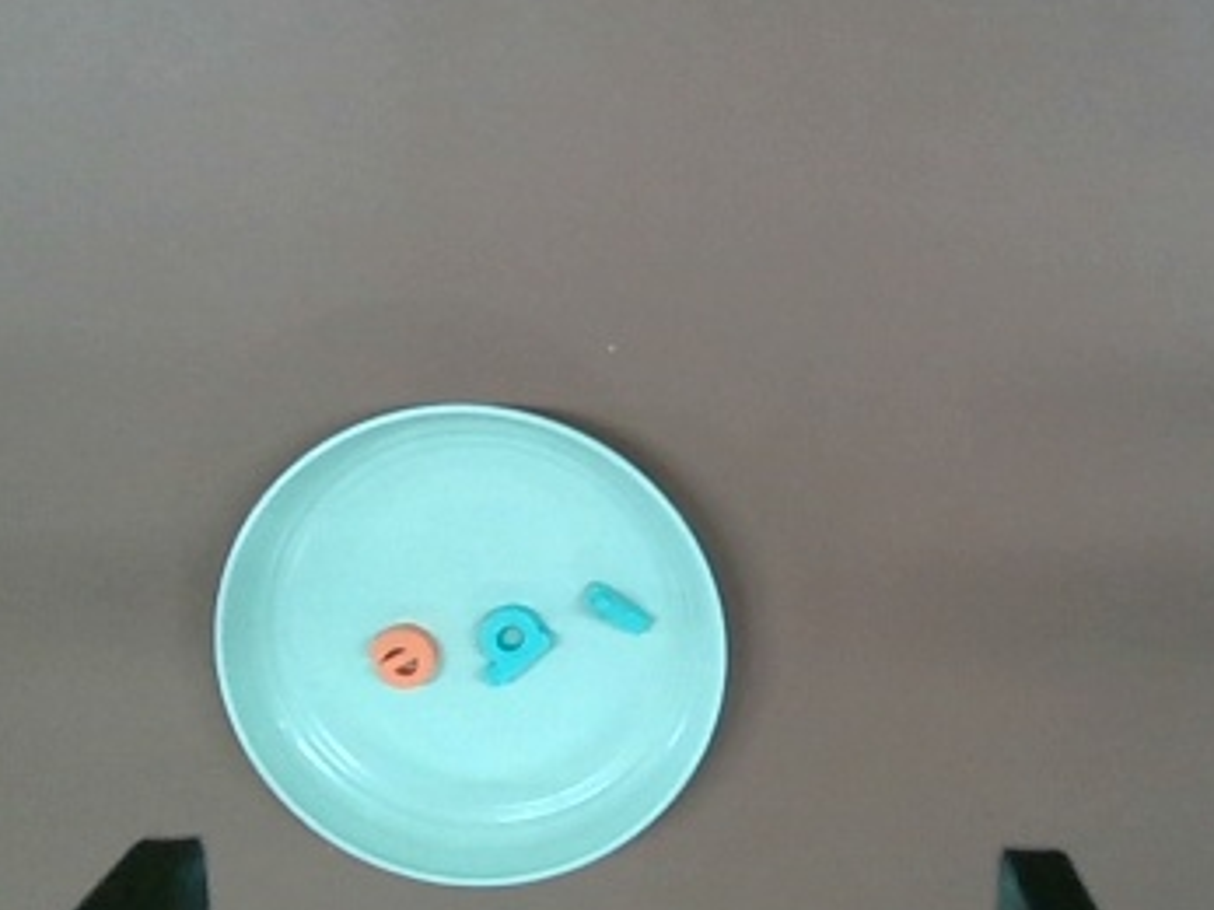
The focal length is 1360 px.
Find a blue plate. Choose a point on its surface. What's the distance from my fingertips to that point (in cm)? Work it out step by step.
Where the fingertips would meet: at (615, 880), depth ≈ 16.4 cm
Blue plate: at (428, 519), depth ≈ 53.7 cm
Ahead = object depth - fingertip depth = 53.7 - 16.4 = 37.3 cm
Right of the fingertips ≈ -9.9 cm
Down from the fingertips ≈ -0.7 cm
Distance = √(ahead² + right² + down²) = √(37.3² + (-9.9)² + (-0.7)²) = 38.6 cm
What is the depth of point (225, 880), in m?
0.57
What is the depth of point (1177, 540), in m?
0.54
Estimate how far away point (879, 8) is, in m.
0.50
